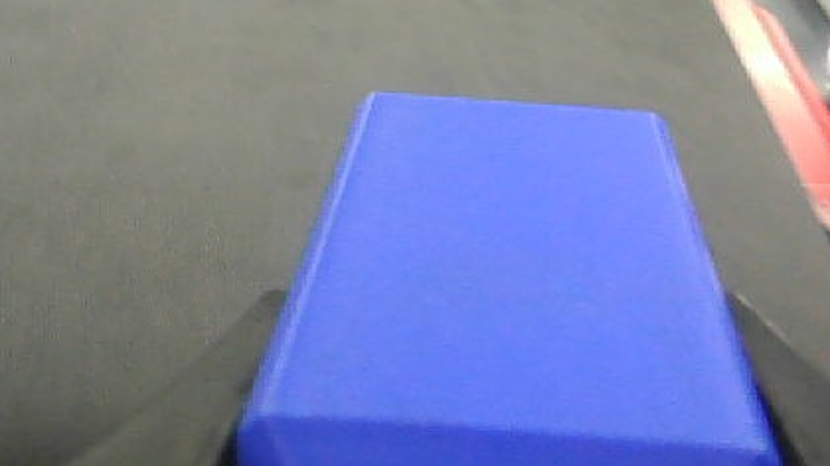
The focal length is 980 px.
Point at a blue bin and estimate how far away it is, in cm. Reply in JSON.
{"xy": [502, 427], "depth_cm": 8.5}
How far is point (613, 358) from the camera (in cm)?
9.5
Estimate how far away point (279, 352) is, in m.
0.093
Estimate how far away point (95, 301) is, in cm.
43.8
